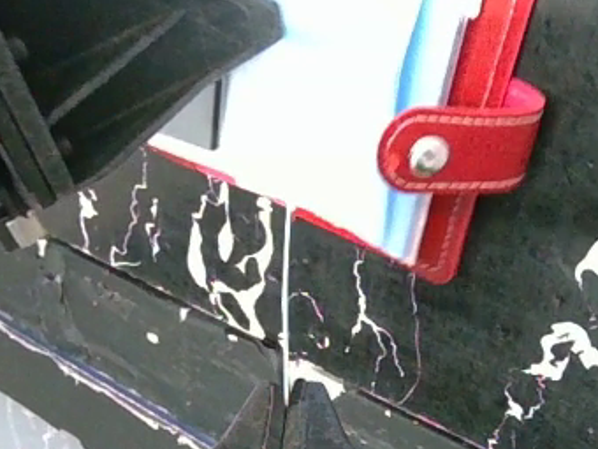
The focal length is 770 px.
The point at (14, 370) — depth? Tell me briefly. Its depth is about 0.420 m.
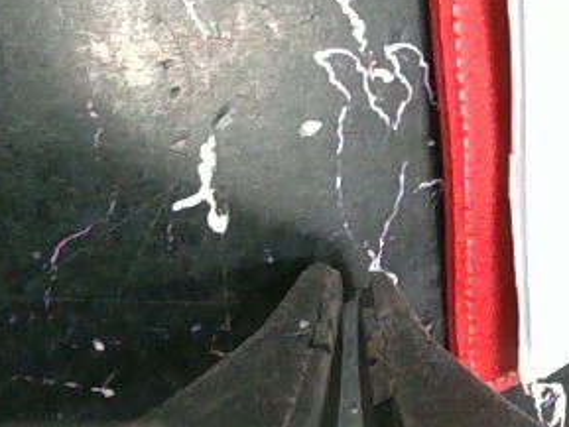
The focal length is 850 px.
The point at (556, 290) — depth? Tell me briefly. Its depth is about 0.167 m.
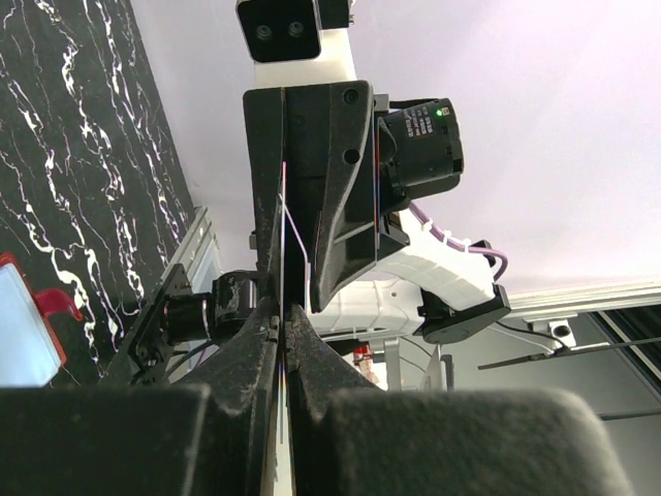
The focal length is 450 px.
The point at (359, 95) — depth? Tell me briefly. Its depth is about 0.230 m.
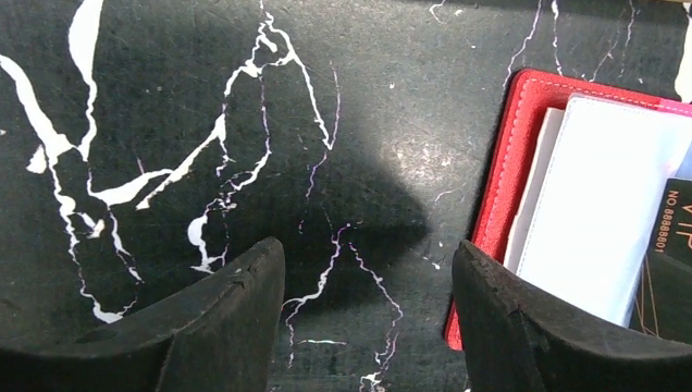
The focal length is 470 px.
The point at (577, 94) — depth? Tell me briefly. Its depth is about 0.147 m.
